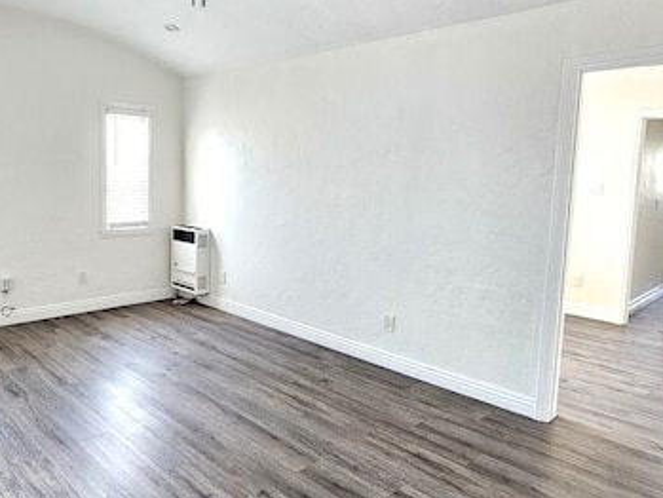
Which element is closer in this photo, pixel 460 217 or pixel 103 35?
pixel 460 217

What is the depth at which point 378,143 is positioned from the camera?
14.3 ft

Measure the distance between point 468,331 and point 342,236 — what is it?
1.25 meters

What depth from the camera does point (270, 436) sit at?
3.17 meters

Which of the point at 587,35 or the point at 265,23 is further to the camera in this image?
the point at 265,23

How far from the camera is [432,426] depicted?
11.6 ft

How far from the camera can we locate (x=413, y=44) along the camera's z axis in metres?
4.08

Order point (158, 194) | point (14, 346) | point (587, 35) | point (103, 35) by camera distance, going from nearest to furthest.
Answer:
point (587, 35), point (14, 346), point (103, 35), point (158, 194)

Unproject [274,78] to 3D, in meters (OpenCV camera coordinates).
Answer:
(-0.57, -1.62, 4.99)

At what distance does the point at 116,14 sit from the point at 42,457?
11.9 ft

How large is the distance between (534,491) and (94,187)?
14.8 ft

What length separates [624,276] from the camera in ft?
20.1

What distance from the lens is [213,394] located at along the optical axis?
12.0ft

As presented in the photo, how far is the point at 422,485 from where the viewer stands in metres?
2.85

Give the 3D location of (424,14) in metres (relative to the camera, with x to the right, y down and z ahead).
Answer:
(0.60, -1.61, 3.78)

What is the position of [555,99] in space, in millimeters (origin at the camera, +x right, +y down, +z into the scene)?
(1306, -914, 3539)

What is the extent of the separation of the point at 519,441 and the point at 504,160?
1.73m

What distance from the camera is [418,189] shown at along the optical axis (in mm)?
4161

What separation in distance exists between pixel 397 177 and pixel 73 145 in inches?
126

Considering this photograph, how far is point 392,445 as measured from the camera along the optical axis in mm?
3231

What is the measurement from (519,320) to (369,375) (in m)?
1.16

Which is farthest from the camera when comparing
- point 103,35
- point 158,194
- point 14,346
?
point 158,194

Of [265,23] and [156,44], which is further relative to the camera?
[156,44]
